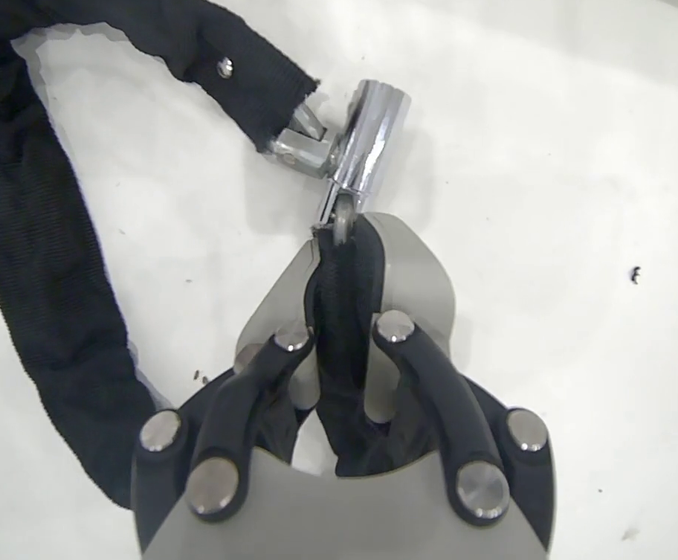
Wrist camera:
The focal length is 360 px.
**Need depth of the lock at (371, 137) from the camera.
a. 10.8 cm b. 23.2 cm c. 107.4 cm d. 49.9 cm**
a. 10.8 cm

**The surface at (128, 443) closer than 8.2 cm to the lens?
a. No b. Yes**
a. No

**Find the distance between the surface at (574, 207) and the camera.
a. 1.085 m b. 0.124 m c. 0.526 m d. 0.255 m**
b. 0.124 m

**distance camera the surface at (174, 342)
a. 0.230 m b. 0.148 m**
b. 0.148 m

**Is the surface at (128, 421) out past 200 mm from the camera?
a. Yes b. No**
b. No

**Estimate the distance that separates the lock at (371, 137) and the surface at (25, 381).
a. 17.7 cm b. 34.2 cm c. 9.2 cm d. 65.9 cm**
a. 17.7 cm

